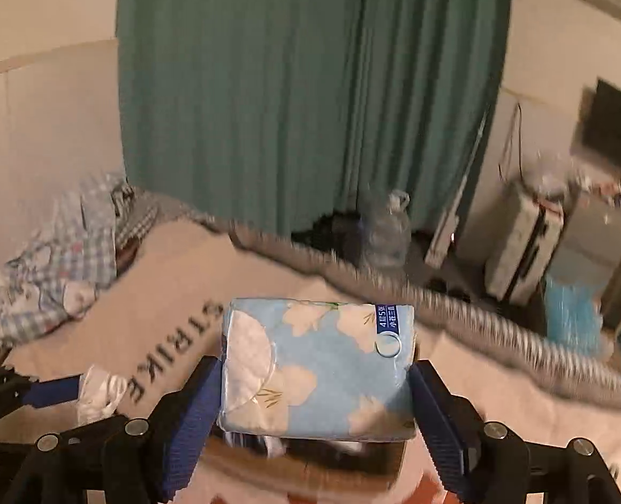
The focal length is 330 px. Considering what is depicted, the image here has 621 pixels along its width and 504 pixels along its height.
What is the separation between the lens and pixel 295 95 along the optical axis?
1558 mm

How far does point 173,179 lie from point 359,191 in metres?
1.477

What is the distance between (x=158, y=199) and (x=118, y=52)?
0.463 metres

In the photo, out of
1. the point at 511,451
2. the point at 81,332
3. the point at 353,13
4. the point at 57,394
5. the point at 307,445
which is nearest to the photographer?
the point at 511,451

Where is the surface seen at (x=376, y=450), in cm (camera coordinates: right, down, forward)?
(7.1, 21.2, 30.4)

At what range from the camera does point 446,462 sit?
0.073 m

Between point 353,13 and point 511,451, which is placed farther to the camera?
point 353,13

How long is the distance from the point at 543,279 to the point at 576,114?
3.269 ft

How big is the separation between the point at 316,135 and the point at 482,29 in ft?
4.130

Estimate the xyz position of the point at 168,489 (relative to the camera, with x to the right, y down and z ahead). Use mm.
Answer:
(-36, 58, 61)

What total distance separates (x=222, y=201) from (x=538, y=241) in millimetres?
1539

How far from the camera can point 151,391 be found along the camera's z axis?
0.423m

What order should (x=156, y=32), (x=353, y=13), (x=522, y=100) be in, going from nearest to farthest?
1. (x=156, y=32)
2. (x=522, y=100)
3. (x=353, y=13)

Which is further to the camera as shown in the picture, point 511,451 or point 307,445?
point 307,445

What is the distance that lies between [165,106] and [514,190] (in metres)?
1.735

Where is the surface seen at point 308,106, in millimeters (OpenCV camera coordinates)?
(-15, -798, 1682)

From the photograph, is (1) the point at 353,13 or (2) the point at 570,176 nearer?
(2) the point at 570,176

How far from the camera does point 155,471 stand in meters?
0.061

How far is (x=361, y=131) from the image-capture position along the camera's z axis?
6.882ft

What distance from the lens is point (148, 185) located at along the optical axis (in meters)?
1.058

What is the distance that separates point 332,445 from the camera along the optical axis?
312 mm

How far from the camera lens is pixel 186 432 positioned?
0.079m

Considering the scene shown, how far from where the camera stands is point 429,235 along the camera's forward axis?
86.93 inches
